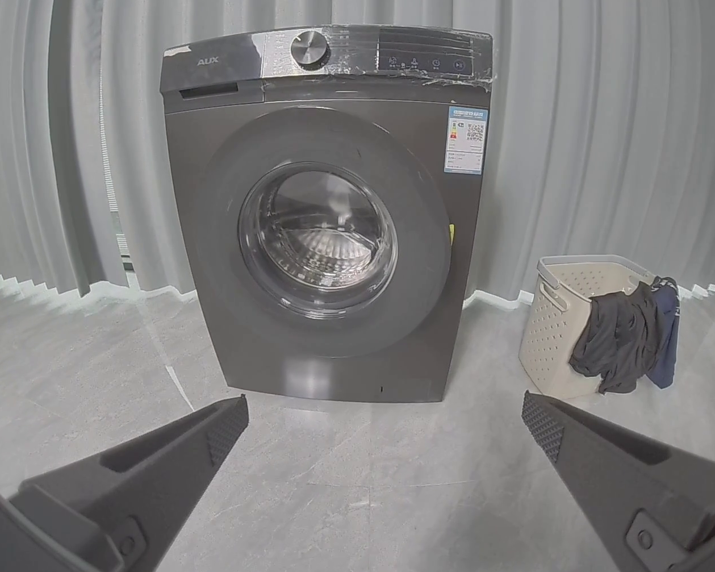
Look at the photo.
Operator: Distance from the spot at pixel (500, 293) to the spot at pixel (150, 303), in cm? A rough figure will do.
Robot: 150 cm
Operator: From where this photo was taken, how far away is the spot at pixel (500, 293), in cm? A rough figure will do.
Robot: 115 cm
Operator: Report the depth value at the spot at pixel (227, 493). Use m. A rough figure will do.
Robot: 0.55 m
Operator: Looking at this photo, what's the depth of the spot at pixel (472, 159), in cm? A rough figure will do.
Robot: 44 cm
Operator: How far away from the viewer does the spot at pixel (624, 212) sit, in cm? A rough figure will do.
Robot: 95 cm
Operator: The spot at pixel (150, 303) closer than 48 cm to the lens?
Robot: no
